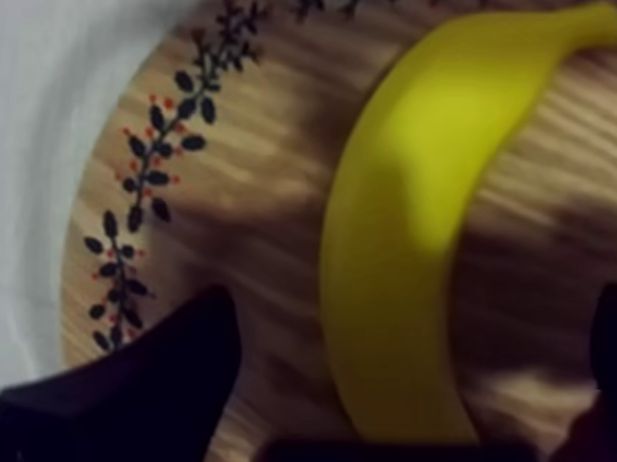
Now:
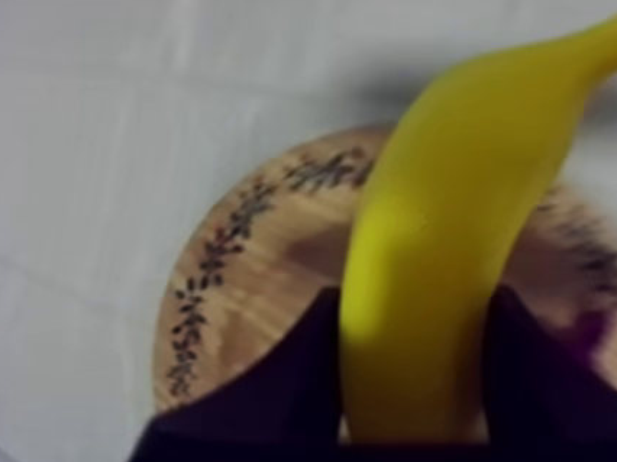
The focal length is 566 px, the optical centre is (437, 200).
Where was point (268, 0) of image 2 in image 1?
out of view
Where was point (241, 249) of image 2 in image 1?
[200, 145]
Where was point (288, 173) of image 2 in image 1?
out of view
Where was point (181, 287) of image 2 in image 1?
[94, 231]
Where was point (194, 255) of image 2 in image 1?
[109, 164]
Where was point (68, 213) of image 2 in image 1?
out of view
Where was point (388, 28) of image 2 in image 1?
out of view
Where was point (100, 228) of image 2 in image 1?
out of view
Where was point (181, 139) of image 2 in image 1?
out of view
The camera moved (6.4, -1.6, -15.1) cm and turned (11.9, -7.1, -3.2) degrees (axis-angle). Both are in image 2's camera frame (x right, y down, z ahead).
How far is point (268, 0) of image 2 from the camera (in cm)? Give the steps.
In image 1: out of view, so can't triangulate
Depth ≈ 33.0 cm
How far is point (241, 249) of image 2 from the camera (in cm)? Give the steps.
In image 1: (200, 145)
Lens distortion: too large to triangulate
Depth ≈ 31.1 cm
